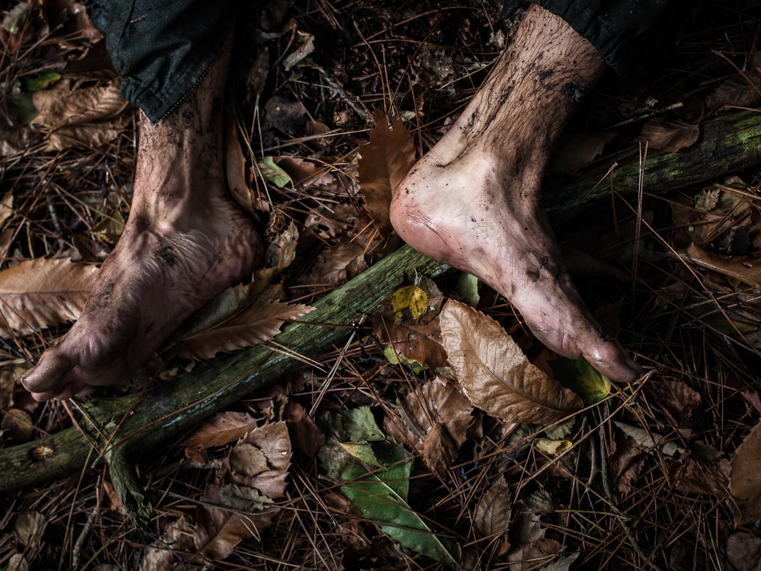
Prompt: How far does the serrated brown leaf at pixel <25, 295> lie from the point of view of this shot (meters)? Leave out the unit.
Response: 0.511

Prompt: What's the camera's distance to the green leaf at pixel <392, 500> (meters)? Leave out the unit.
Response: 0.440

